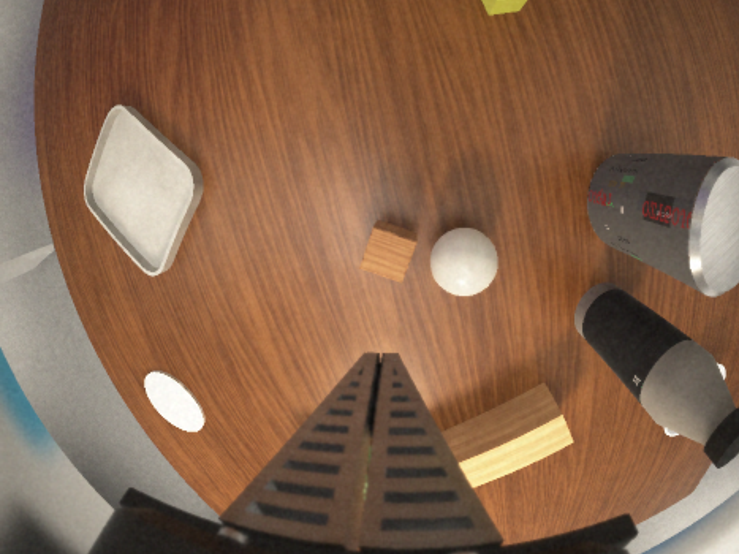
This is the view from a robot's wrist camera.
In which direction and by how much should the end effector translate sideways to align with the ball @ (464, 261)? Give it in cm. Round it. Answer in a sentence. The side-to-side move that centers the gripper on the ball @ (464, 261) is 4cm right.
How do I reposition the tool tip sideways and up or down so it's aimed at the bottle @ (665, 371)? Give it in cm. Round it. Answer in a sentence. The in-plane displacement between the gripper axis and the bottle @ (665, 371) amounts to 15cm right and 3cm down.
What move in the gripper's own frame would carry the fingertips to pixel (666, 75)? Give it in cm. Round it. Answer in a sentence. From the current fingertip position, pixel (666, 75) is reached by moving 23cm right, 16cm up and 12cm forward.
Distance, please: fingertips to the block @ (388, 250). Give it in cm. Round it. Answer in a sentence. The straight-line distance between the gripper tips and the block @ (388, 250) is 9cm.
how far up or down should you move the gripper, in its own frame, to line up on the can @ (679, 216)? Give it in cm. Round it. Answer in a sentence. According to the wrist camera, the can @ (679, 216) sits relative to the claw's center line at 5cm up.
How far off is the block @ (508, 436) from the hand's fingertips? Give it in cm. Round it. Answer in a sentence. The straight-line distance between the gripper tips and the block @ (508, 436) is 18cm.
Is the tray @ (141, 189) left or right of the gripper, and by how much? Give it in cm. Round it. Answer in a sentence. The side-to-side move that centers the gripper on the tray @ (141, 189) is 22cm left.
